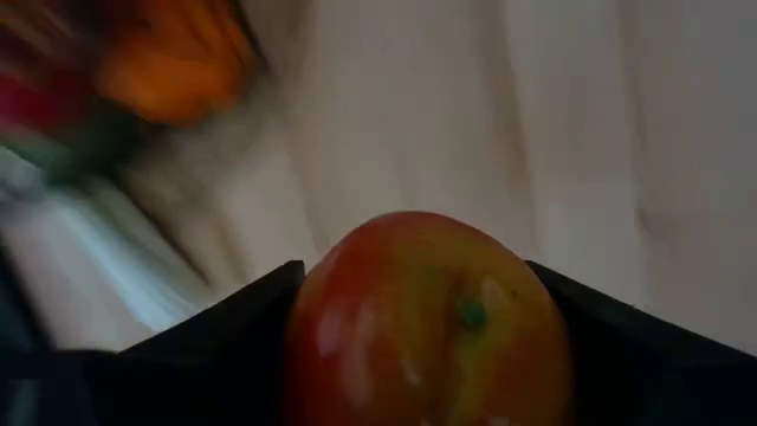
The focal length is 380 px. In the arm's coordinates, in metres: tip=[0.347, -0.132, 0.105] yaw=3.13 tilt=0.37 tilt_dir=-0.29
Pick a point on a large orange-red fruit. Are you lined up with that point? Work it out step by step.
Large orange-red fruit: pixel (427, 337)
Spot straight below the gripper: (416, 283)
Gap right in the image ≈ 0.013 m
Gap up in the image ≈ 0.007 m (as if seen from straight overhead; perspective puts the point's pixel below the landing spot)
Image right, in the arm's axes = (cos(yaw), sin(yaw)) = (cos(3.13), sin(3.13)) = (-1.000, 0.012)
Image up, in the arm's axes = (-sin(yaw), cos(yaw)) = (-0.012, -1.000)
Move = gap right · image right + gap up · image up = 0.013 · (-1.000, 0.012) + 0.007 · (-0.012, -1.000) = (-0.013, -0.007) m
New position = tip + move = (0.347, -0.132) + (-0.013, -0.007) = (0.334, -0.139) m
Length of the move = √((-0.013)² + (-0.007)²) = 0.015 m
Lined up (within 0.02 m)? 0.015 < 0.02, so yes
